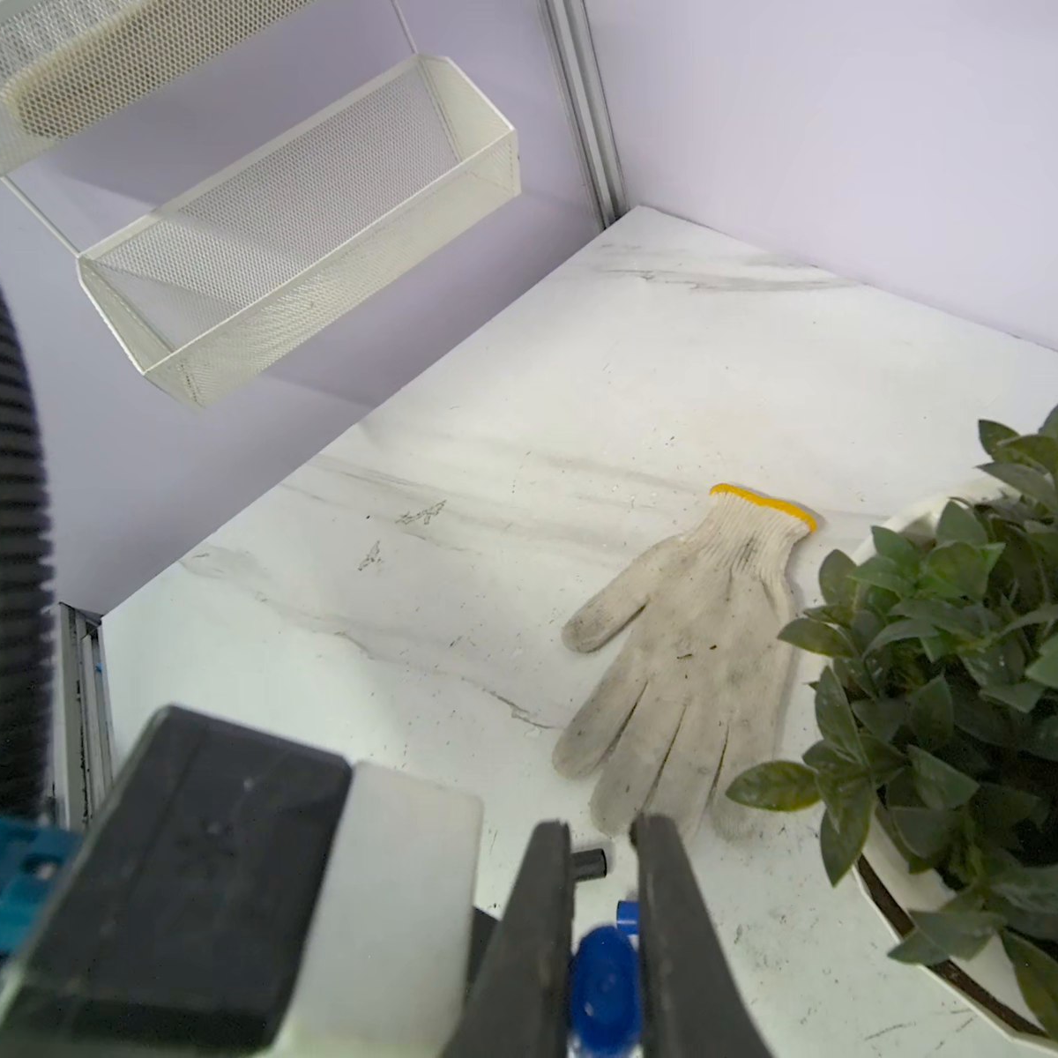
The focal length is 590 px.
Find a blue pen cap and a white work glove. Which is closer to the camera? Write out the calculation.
Blue pen cap: pixel (604, 964), depth: about 8.2 cm
White work glove: pixel (681, 711), depth: about 34.9 cm
Comparison: 8.2 < 34.9
Answer: blue pen cap
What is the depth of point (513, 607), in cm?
43.5
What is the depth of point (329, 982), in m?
0.064
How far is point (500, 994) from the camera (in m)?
0.062
